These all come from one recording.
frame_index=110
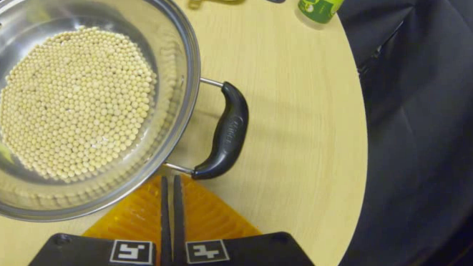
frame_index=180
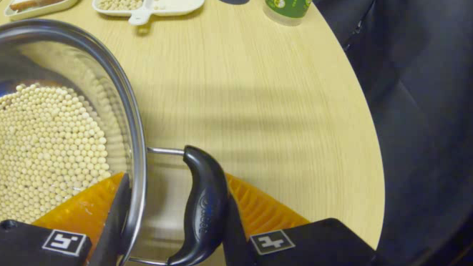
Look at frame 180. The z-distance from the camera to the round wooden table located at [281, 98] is 232mm.
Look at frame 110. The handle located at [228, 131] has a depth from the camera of 145mm.
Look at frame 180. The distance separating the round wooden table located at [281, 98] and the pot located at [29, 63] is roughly 258mm.
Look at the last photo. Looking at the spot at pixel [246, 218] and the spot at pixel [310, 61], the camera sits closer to the spot at pixel [246, 218].
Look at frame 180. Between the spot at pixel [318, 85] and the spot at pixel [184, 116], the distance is 155mm.
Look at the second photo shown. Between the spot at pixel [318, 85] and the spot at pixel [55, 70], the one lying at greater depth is the spot at pixel [318, 85].
